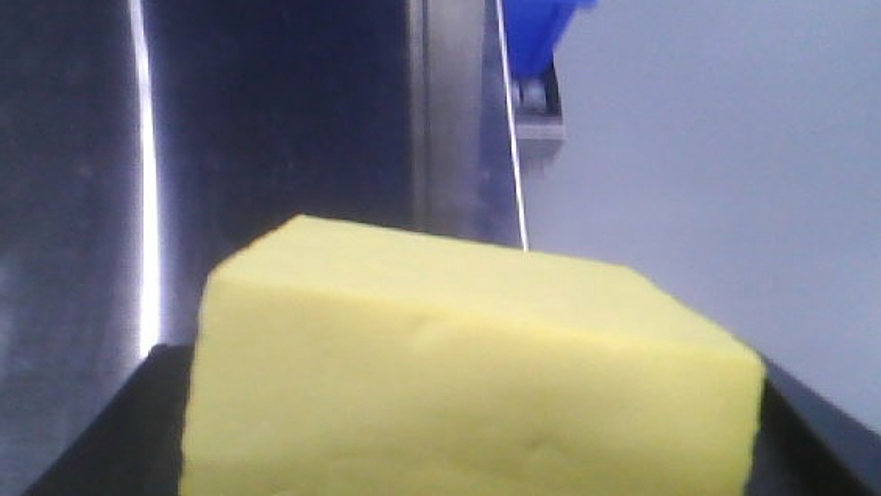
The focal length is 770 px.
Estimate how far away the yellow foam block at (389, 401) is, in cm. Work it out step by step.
Physical span ≈ 5.7 cm
Edge pixels: (189, 401), (760, 401)
Span in the image = 760 - 189 = 571 px
Distance from the camera = focal length * physical span / span in the image = 770 * 5.7 / 571 = 7.7 cm
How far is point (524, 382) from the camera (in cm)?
7.7
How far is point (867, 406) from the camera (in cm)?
114.7
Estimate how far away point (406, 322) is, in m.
0.08
